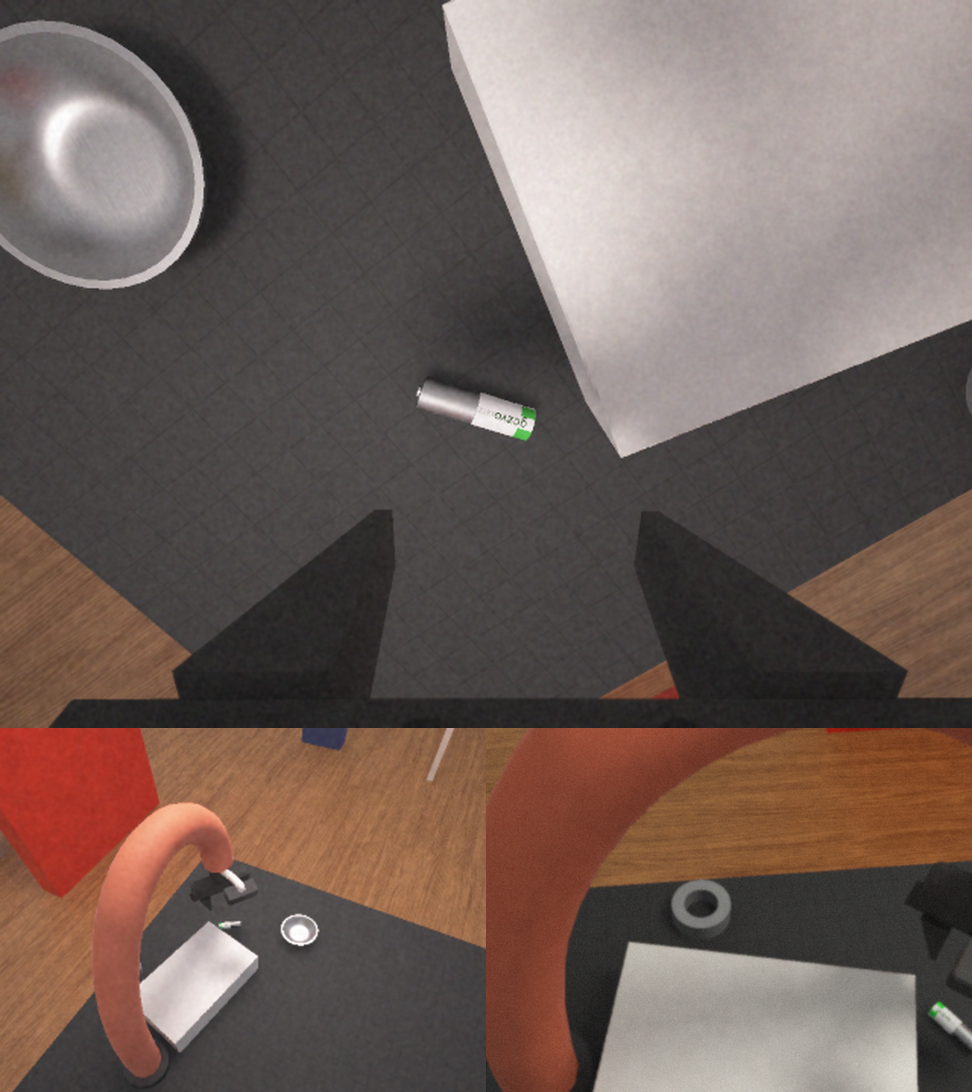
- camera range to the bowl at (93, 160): 17.7 centimetres
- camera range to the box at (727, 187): 13.8 centimetres
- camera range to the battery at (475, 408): 19.8 centimetres
